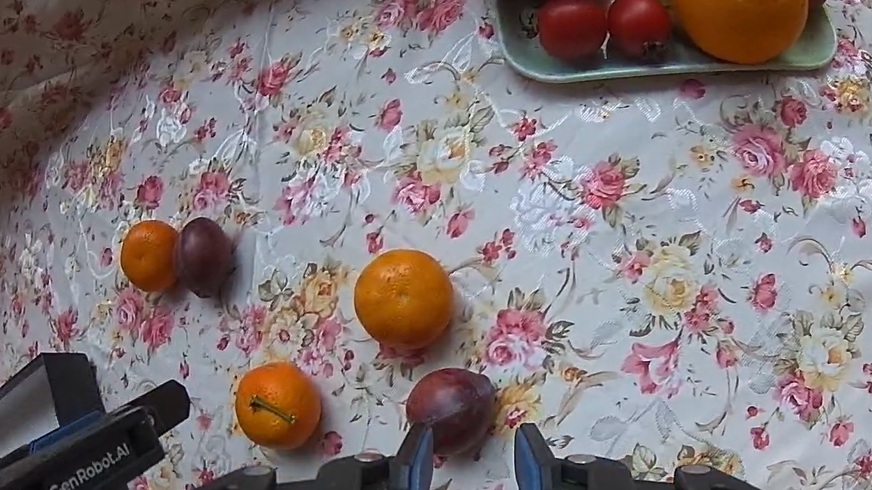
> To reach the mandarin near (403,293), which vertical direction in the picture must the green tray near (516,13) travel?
down
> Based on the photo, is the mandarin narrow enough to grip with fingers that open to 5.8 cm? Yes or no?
yes
